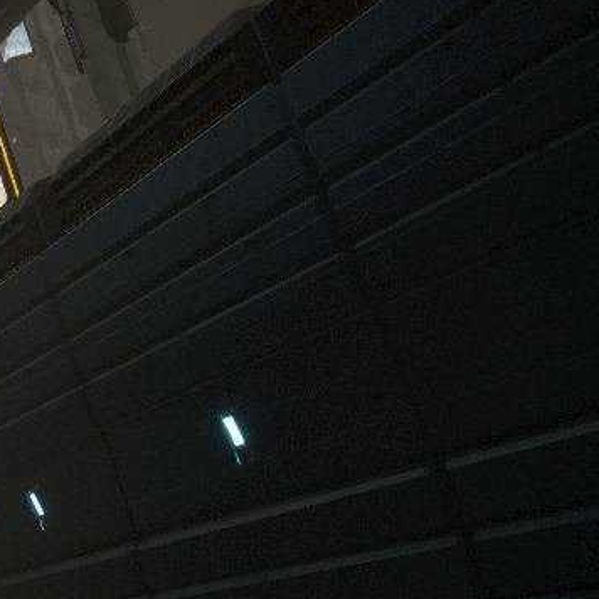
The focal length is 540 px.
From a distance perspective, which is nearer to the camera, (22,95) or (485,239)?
(485,239)

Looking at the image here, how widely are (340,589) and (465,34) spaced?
7701 millimetres

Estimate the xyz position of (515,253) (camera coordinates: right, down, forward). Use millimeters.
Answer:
(2672, -565, 6842)

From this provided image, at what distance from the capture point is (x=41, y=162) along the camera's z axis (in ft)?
89.1

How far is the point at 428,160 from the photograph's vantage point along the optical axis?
709 cm

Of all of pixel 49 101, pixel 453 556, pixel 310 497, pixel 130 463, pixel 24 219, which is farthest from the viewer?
pixel 49 101

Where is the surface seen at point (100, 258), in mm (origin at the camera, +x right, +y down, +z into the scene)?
(-3737, -760, 9925)

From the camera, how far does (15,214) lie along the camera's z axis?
37.9 feet

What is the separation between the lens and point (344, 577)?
25.4ft

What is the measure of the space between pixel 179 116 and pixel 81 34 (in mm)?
6844

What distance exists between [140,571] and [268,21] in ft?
32.1

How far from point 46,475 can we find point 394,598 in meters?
7.59

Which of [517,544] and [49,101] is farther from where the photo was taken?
[49,101]

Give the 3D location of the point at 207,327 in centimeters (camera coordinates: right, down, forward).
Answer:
(-152, 46, 875)

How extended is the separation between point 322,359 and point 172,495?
395 cm

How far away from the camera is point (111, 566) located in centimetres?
989

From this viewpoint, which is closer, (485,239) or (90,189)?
(485,239)

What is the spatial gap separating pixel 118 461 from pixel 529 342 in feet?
24.7

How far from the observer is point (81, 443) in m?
10.5

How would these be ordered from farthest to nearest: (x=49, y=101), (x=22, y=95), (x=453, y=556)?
(x=49, y=101) > (x=22, y=95) > (x=453, y=556)

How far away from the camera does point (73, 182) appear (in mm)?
10814

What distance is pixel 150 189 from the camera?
9240 millimetres

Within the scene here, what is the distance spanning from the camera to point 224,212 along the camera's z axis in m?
8.55
